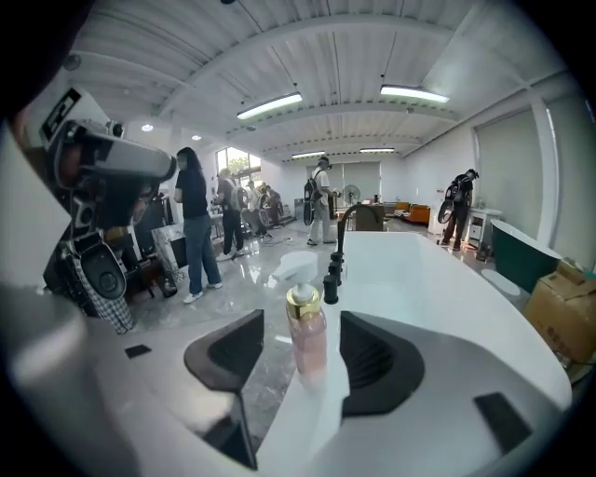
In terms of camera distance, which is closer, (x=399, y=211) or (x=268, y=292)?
(x=268, y=292)

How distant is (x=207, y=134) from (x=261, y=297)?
3.69m

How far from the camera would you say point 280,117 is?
2.60 metres

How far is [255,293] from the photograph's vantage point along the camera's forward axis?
4.941 ft

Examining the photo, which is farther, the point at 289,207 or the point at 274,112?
the point at 289,207

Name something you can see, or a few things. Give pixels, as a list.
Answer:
- bottle [308,344]

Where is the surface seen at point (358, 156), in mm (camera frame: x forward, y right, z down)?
(5277, 2522, -3652)

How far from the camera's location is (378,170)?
5243 mm

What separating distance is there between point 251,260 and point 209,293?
1.01m

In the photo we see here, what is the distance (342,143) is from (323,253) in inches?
164.70

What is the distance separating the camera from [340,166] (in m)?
5.57

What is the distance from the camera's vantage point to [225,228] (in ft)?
8.43

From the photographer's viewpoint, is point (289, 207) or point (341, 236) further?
point (289, 207)

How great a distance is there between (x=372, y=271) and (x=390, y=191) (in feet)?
19.79

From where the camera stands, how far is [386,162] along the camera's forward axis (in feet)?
16.60

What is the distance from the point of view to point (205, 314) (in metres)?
1.15

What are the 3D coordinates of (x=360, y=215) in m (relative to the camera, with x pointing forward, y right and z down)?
(2.247, 1.036, -0.437)

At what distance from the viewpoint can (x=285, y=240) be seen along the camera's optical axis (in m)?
3.49
